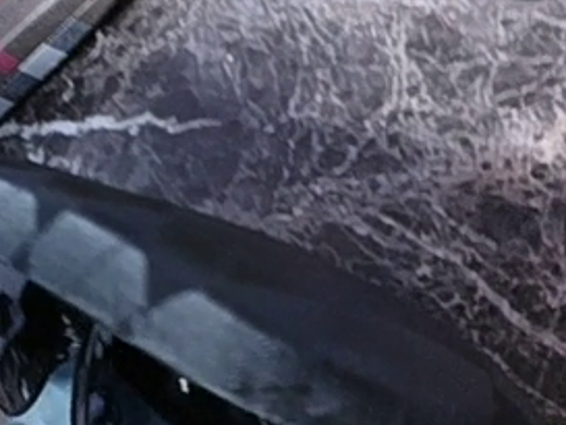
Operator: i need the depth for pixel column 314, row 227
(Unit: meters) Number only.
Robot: 0.165
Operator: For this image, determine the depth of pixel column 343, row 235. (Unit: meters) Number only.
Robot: 0.160
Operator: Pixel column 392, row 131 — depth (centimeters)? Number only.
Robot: 16.2
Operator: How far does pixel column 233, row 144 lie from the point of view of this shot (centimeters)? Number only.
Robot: 19.1
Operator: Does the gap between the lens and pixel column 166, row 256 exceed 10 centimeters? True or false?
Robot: false
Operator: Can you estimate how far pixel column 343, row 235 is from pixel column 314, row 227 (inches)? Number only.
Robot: 0.3
